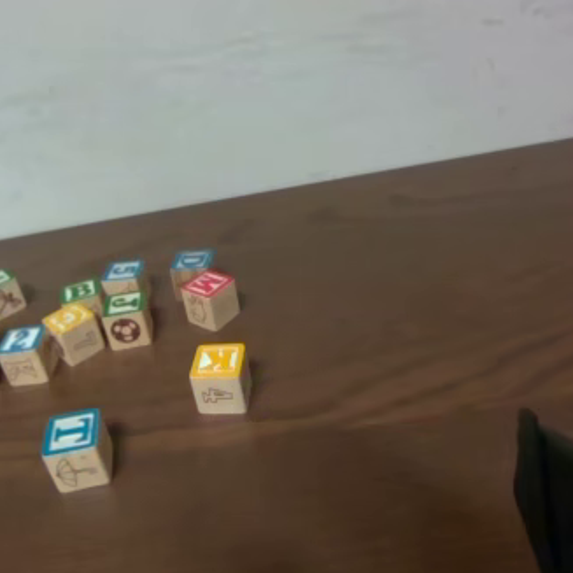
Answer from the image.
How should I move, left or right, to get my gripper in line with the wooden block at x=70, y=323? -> left
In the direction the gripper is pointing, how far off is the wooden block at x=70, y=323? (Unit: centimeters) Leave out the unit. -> 28.6
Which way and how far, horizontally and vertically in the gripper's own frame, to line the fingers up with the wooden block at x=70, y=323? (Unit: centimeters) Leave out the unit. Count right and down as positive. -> -10.2, 12.1
